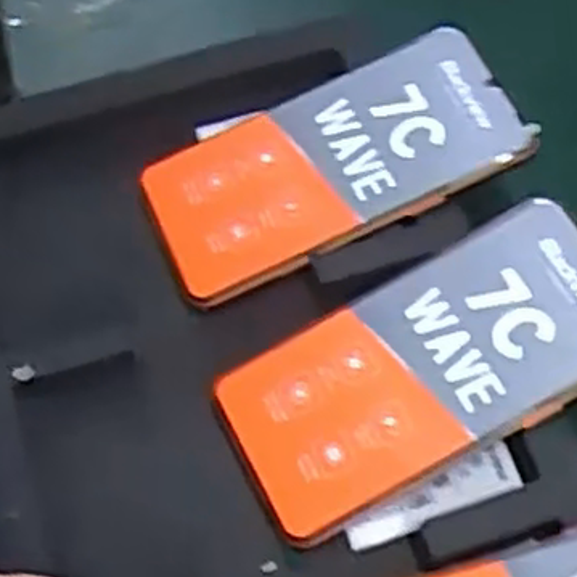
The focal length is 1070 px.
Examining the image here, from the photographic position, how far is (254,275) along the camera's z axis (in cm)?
45.3

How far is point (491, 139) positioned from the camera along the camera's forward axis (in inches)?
17.97

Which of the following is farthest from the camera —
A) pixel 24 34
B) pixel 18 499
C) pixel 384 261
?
pixel 24 34

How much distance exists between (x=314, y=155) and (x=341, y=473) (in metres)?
0.14

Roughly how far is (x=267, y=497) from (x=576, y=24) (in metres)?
0.29

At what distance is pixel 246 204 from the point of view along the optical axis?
0.46 metres

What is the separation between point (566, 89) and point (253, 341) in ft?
0.70

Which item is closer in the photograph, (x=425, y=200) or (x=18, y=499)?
(x=18, y=499)

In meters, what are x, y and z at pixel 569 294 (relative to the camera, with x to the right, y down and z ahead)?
(0.110, 0.002, 0.430)

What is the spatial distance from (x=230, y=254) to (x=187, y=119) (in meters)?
0.08

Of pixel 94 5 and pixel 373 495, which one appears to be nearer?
pixel 373 495

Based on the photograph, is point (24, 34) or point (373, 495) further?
point (24, 34)

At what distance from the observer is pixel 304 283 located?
45.4 centimetres

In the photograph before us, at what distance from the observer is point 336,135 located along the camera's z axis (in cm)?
46.8

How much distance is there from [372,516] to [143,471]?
0.09 m

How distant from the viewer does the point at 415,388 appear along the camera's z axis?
427 millimetres

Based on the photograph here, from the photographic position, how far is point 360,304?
0.44 metres

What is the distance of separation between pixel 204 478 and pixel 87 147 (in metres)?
0.16

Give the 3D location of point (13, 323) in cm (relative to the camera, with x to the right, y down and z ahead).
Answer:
(-11.3, 1.5, 43.9)

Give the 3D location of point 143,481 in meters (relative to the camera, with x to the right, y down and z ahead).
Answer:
(-0.056, 0.074, 0.417)

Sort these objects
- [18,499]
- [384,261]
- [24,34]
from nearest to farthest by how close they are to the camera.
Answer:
1. [18,499]
2. [384,261]
3. [24,34]

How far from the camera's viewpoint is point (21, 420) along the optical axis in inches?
16.43

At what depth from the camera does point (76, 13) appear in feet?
1.75
